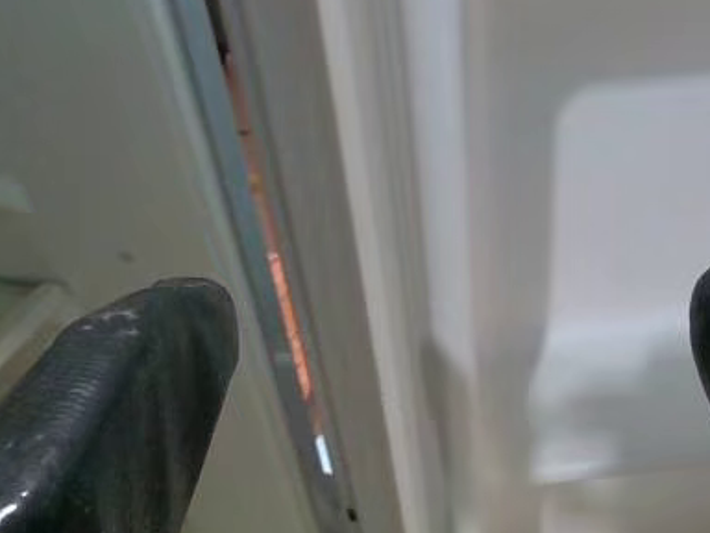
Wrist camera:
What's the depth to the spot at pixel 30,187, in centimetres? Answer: 31.8 centimetres.
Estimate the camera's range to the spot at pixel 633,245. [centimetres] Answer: 29.2 centimetres, roughly.
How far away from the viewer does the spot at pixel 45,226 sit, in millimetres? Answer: Close to 331 millimetres.
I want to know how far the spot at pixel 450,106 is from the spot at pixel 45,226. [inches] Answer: Roughly 8.9 inches.
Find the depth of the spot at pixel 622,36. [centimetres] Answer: Close to 23.5 centimetres.
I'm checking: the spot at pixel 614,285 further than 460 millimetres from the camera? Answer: No.
